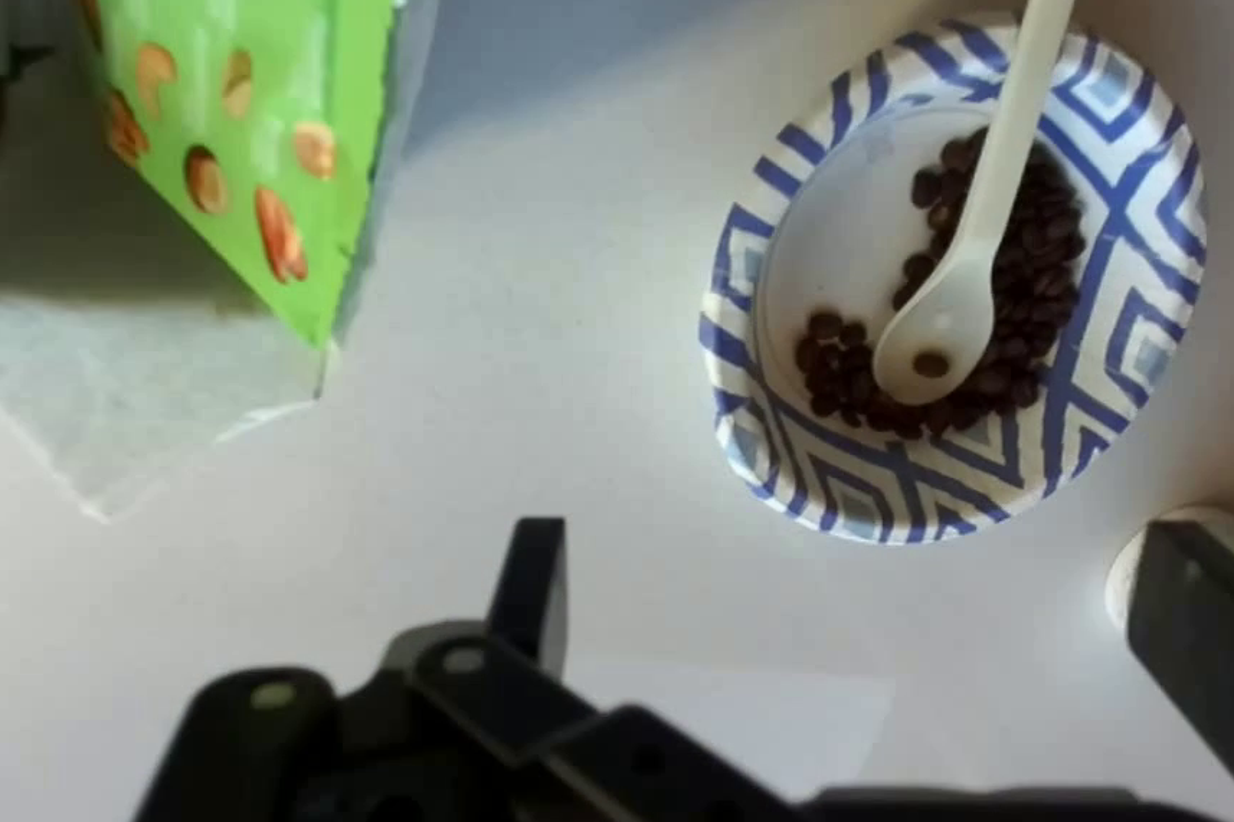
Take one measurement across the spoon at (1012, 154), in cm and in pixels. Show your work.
True span ≈ 12.0 cm
Opposite edges: (907, 403), (1069, 20)
Span in pixels = √((1069 - 907)² + (403 - 20)²) = 416 px
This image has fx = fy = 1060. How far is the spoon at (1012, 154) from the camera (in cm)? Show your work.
Depth = focal length · true span / span in pixels = 1060 · 12.0 / 416 = 30.6 cm
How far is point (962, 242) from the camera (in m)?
0.290
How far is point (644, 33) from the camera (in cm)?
26.4
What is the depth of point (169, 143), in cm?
17.1
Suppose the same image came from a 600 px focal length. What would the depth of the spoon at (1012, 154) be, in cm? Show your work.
Depth = focal length · true span / span in pixels = 600 · 12.0 / 416 = 17.3 cm
